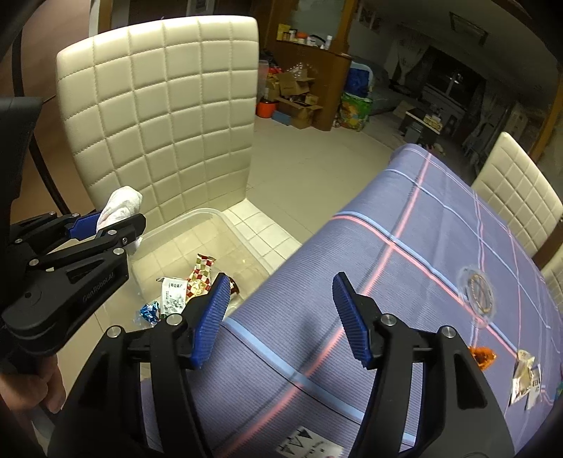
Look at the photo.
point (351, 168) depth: 174 cm
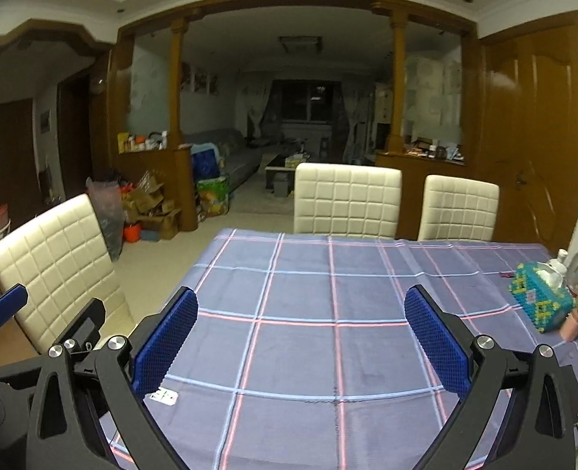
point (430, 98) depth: 200 cm
